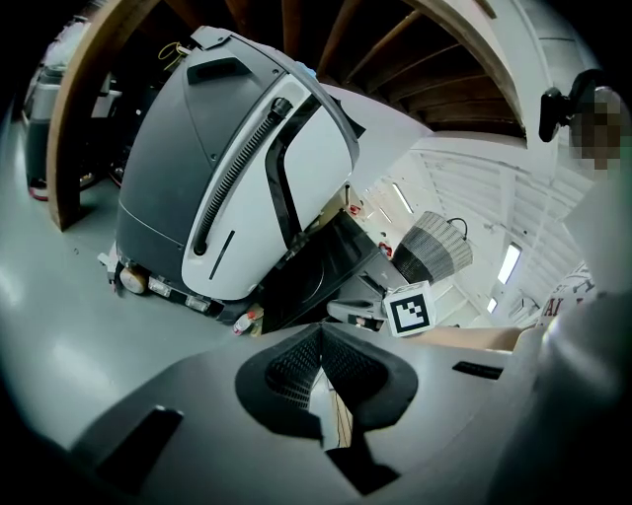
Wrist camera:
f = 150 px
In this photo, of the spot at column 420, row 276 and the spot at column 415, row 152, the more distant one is the spot at column 415, row 152.
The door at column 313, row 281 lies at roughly 72.2 centimetres from the camera.
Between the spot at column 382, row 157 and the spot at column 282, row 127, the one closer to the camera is the spot at column 282, row 127.
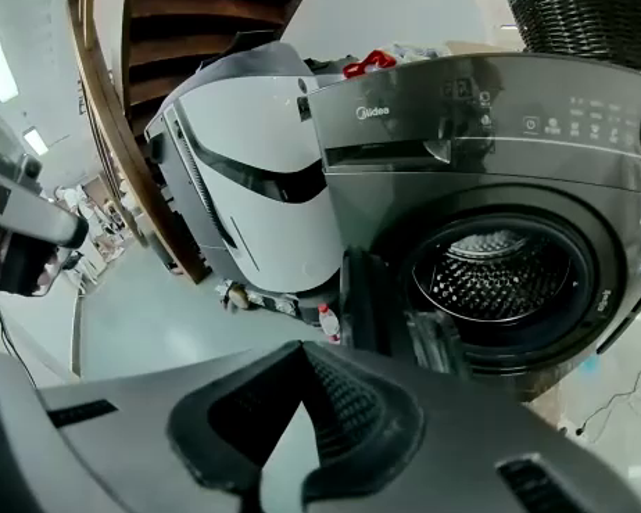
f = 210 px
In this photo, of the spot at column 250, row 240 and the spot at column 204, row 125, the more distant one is the spot at column 250, row 240.
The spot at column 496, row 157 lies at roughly 18.4 centimetres from the camera.
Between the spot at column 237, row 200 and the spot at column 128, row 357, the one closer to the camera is the spot at column 237, row 200.
